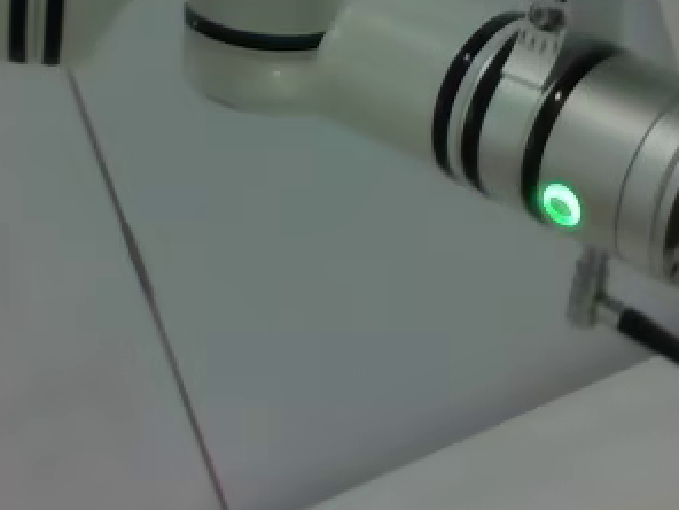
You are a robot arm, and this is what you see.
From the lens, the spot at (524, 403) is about 968 mm away.
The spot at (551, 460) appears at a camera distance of 885 mm.
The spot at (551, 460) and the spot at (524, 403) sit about 87 mm from each other.
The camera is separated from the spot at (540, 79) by 488 mm.
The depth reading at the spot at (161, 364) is 877 mm.
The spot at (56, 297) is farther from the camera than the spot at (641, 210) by 386 mm.
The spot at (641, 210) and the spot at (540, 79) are 59 mm apart.
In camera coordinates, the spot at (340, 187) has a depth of 905 mm.
